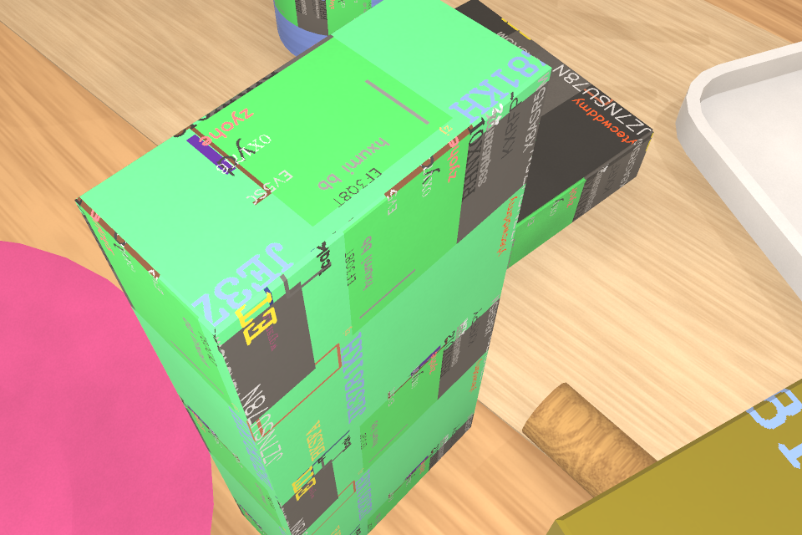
Input: Is point (103, 445) nearer the camera than point (98, 205) is?
Output: No
Input: How far would I have to move to get from the box located at (333, 259) to point (377, 439) in a straight line?
Output: Around 0.097 meters, point to point.
Input: Give me the depth of point (596, 487).
Output: Point (596, 487) sits about 0.270 meters away.
Input: From this vantage point, how far off is point (697, 187)?
Output: Its depth is about 0.370 meters.
Input: Which of the box located at (333, 259) and point (88, 185) is at the front, depth-wise?
Output: That would be the box located at (333, 259).
Input: Would you say point (403, 520) is behind point (377, 439), depth-wise, from the camera's view?
Output: Yes
Input: Please compute the straight-line distance between point (103, 445) and point (98, 205).
Output: My estimate is 0.184 meters.
